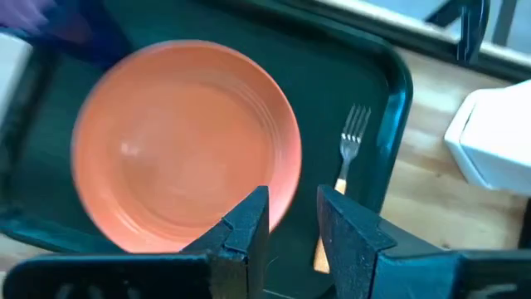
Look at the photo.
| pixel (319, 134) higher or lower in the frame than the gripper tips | higher |
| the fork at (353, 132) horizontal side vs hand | right |
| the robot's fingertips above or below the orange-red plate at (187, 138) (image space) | below |
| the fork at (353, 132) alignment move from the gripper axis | right by 9 cm / down by 4 cm |
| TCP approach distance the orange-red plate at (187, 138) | 22 cm |
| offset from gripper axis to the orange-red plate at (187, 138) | left by 11 cm / down by 5 cm |
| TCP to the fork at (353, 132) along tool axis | 23 cm |
